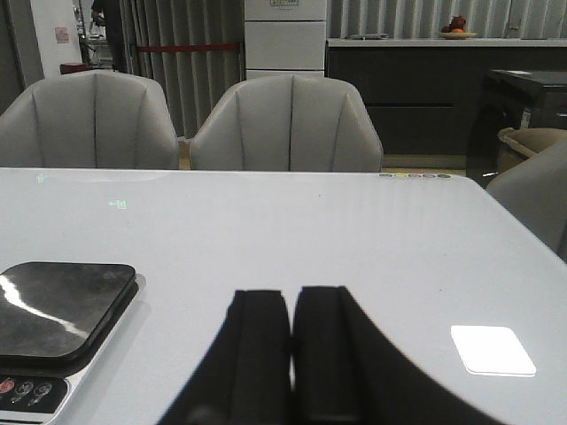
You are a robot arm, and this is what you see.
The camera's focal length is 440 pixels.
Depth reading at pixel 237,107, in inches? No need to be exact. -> Roughly 46 inches
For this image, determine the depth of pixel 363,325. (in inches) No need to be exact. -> Roughly 4 inches
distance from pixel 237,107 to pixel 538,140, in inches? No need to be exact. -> Roughly 42 inches
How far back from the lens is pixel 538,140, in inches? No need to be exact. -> Roughly 60 inches
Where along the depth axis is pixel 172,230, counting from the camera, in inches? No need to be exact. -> Roughly 25 inches
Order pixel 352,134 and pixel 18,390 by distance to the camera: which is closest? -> Pixel 18,390
